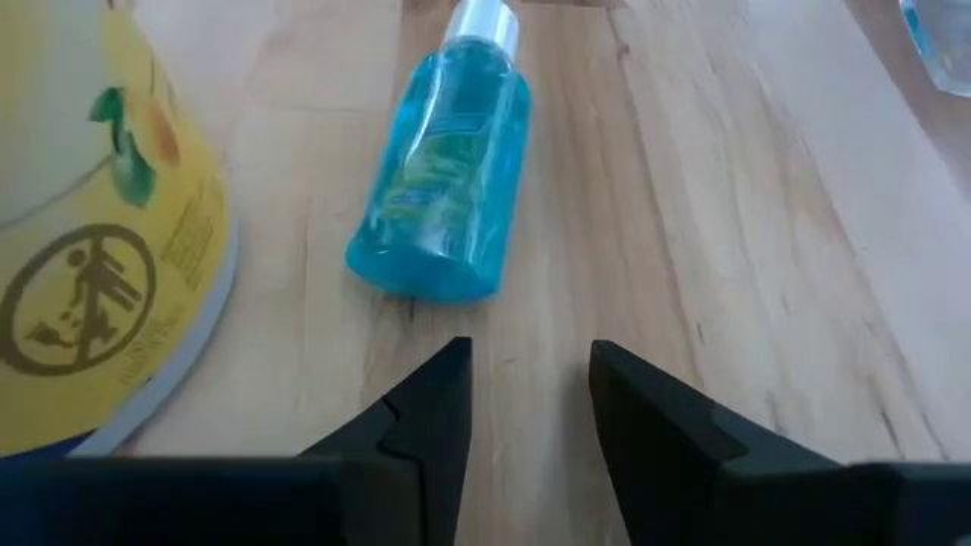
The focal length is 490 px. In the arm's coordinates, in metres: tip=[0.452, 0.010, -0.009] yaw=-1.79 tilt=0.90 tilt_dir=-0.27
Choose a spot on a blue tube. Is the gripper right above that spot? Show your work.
Blue tube: at (442, 187)
Going straight down, the gripper lands at: (529, 366)
Offset right in the image ≈ -0.021 m
Offset up in the image ≈ 0.032 m
Image right, in the arm's axes = (cos(yaw), sin(yaw)) = (cos(-1.79), sin(-1.79)) = (-0.217, -0.976)
Image up, in the arm's axes = (-sin(yaw), cos(yaw)) = (0.976, -0.217)
Move = offset right * image right + offset up * image up = -0.021 * (-0.217, -0.976) + 0.032 * (0.976, -0.217) = (0.036, 0.014) m
Target = tip + move = (0.452, 0.010) + (0.036, 0.014) = (0.488, 0.024) m
Distance to move = sqrt(0.036^2 + 0.014^2) = 0.039 m
Lined up (within 0.02 m)? 0.039 >= 0.02, so no
